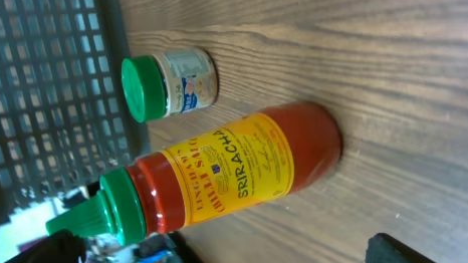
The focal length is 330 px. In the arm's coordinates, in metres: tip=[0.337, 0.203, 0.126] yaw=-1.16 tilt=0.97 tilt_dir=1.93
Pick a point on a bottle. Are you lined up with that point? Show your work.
Bottle: at (250, 162)
Going straight down, the gripper lands at: (450, 140)
Offset right in the picture ≈ -0.072 m
Offset up in the picture ≈ -0.022 m
Picture right, in the arm's axes = (cos(yaw), sin(yaw)) = (cos(-1.16), sin(-1.16)) = (0.399, -0.917)
Picture up, in the arm's axes = (-sin(yaw), cos(yaw)) = (0.917, 0.399)
Move = offset right × picture right + offset up × picture up = -0.072 × (0.399, -0.917) + (-0.022) × (0.917, 0.399) = (-0.049, 0.057) m
Target = tip + move = (0.337, 0.203) + (-0.049, 0.057) = (0.288, 0.260) m
Distance to move = √((-0.049)² + 0.057²) = 0.075 m
Lined up (within 0.02 m)? 0.075 ≥ 0.02, so no
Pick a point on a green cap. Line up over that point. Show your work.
Green cap: at (144, 86)
Going straight down, the gripper lands at: (450, 140)
Offset right in the picture ≈ -0.227 m
Offset up in the picture ≈ -0.011 m (measured in the arm's xy plane; from this camera angle, the point appears above the landing spot)
Picture right, in the arm's axes = (cos(yaw), sin(yaw)) = (cos(-1.16), sin(-1.16)) = (0.399, -0.917)
Picture up, in the arm's axes = (-sin(yaw), cos(yaw)) = (0.917, 0.399)
Move = offset right × picture right + offset up × picture up = -0.227 × (0.399, -0.917) + (-0.011) × (0.917, 0.399) = (-0.101, 0.204) m
Target = tip + move = (0.337, 0.203) + (-0.101, 0.204) = (0.236, 0.407) m
Distance to move = √((-0.101)² + 0.204²) = 0.228 m
Lined up to begin with (within 0.02 m)? 0.228 ≥ 0.02, so no
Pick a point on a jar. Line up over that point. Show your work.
Jar: at (170, 81)
Going straight down, the gripper lands at: (450, 140)
Offset right in the picture ≈ -0.227 m
Offset up in the picture ≈ -0.009 m (measured in the arm's xy plane; from this camera angle, the point appears above the landing spot)
Picture right, in the arm's axes = (cos(yaw), sin(yaw)) = (cos(-1.16), sin(-1.16)) = (0.399, -0.917)
Picture up, in the arm's axes = (-sin(yaw), cos(yaw)) = (0.917, 0.399)
Move = offset right × picture right + offset up × picture up = -0.227 × (0.399, -0.917) + (-0.009) × (0.917, 0.399) = (-0.099, 0.205) m
Target = tip + move = (0.337, 0.203) + (-0.099, 0.205) = (0.238, 0.408) m
Distance to move = √((-0.099)² + 0.205²) = 0.228 m
Lined up to begin with (within 0.02 m)? 0.228 ≥ 0.02, so no
